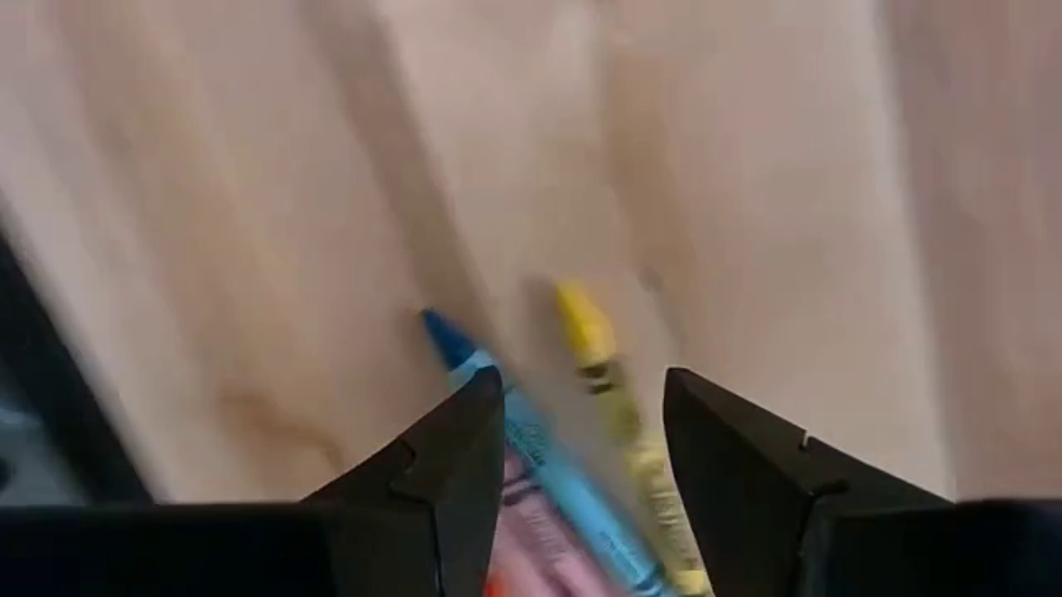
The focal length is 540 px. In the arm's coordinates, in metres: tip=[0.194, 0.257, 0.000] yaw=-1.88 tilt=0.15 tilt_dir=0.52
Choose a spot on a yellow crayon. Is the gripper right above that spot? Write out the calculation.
Yellow crayon: at (591, 339)
Where the gripper would land: (594, 372)
Gap right in the image: about -0.001 m
Gap up in the image: about 0.008 m
Image right, in the arm's axes = (cos(yaw), sin(yaw)) = (cos(-1.88), sin(-1.88)) = (-0.304, -0.953)
Image up, in the arm's axes = (-sin(yaw), cos(yaw)) = (0.953, -0.304)
Move = gap right * image right + gap up * image up = -0.001 * (-0.304, -0.953) + 0.008 * (0.953, -0.304) = (0.008, -0.001) m
Target = tip + move = (0.194, 0.257) + (0.008, -0.001) = (0.202, 0.256) m
Length of the move = sqrt(0.008^2 + (-0.001)^2) = 0.008 m
Lined up (within 0.02 m)? 0.008 < 0.02, so yes
